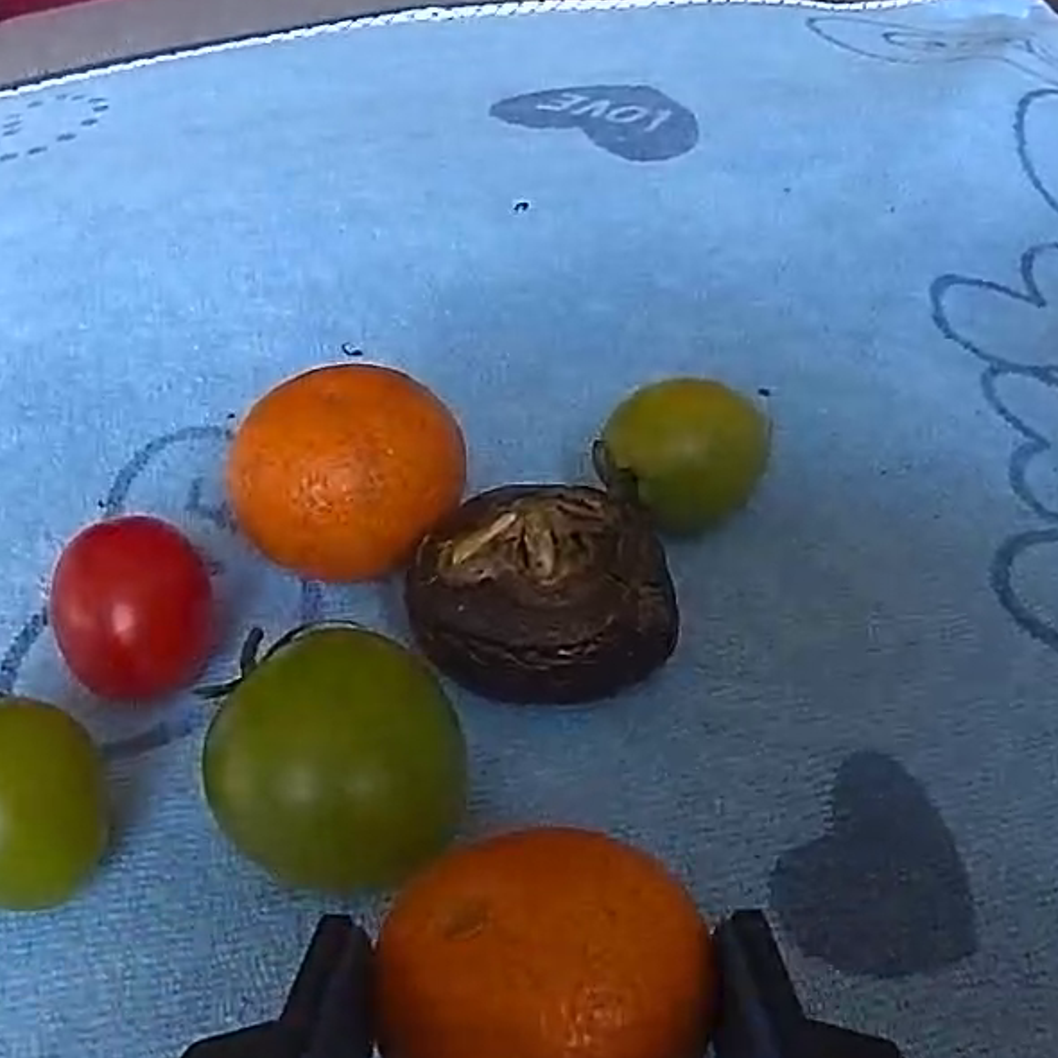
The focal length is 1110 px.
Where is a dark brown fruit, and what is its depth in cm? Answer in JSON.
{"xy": [537, 590], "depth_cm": 16.0}
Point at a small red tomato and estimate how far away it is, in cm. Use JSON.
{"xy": [128, 599], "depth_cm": 15.8}
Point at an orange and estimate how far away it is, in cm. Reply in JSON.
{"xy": [547, 963], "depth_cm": 11.0}
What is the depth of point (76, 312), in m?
0.249
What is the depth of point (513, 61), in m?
0.374
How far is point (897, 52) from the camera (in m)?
0.385
